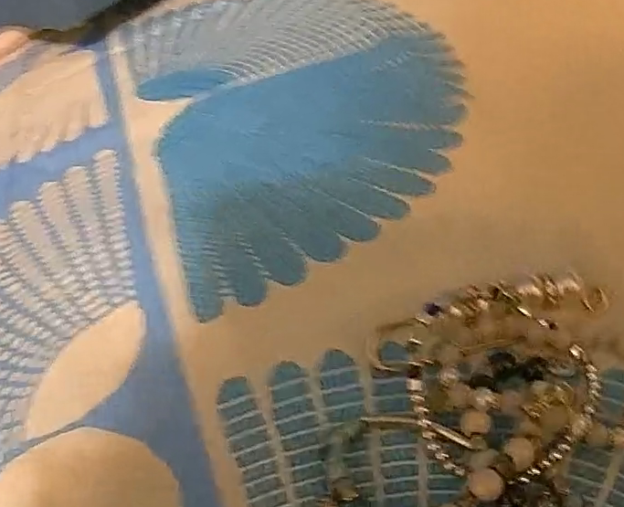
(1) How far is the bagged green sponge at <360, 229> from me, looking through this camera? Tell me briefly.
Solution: I don't see the bagged green sponge anywhere in the frame.
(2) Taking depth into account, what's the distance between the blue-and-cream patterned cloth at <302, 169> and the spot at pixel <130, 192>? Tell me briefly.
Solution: About 7.4 cm.
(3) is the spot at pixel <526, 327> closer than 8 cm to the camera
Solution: no
